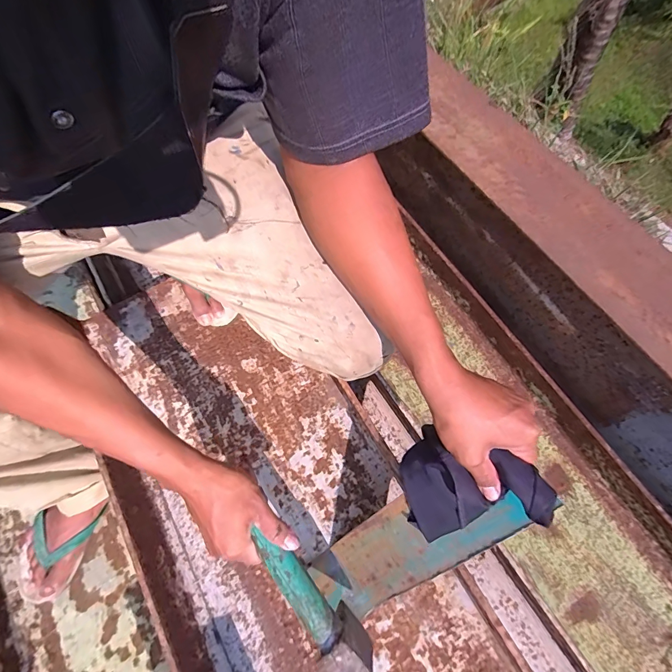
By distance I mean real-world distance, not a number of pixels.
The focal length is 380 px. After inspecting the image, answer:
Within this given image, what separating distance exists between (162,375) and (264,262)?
0.360 m

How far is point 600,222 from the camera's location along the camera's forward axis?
2.012 feet

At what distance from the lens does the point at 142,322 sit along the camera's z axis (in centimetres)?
67.0

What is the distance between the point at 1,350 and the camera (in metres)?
0.310

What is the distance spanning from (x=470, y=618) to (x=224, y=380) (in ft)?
1.570

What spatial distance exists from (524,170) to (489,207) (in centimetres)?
11.0

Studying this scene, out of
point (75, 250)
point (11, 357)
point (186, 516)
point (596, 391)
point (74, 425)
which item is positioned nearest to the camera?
point (11, 357)

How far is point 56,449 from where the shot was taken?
52.7 centimetres

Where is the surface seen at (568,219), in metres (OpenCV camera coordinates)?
(0.376, -0.187, 0.611)

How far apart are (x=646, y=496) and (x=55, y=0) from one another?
87.1 cm

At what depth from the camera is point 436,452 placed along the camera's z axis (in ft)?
1.255

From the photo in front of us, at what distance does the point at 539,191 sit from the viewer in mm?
632

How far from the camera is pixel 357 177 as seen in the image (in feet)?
1.114

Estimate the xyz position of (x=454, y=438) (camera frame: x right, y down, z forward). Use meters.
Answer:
(0.105, 0.091, 0.338)

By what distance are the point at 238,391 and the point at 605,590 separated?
0.695m

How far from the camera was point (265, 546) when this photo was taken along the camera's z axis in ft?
1.343

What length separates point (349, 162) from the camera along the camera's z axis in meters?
0.336

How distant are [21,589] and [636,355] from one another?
105.2 cm

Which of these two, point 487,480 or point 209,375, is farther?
point 209,375

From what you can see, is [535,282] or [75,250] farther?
[535,282]

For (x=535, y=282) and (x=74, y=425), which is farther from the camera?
(x=535, y=282)

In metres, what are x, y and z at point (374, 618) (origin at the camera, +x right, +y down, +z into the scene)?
(0.050, 0.369, 0.494)

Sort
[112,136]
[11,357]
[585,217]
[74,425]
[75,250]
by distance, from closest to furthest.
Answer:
[112,136] < [11,357] < [74,425] < [75,250] < [585,217]
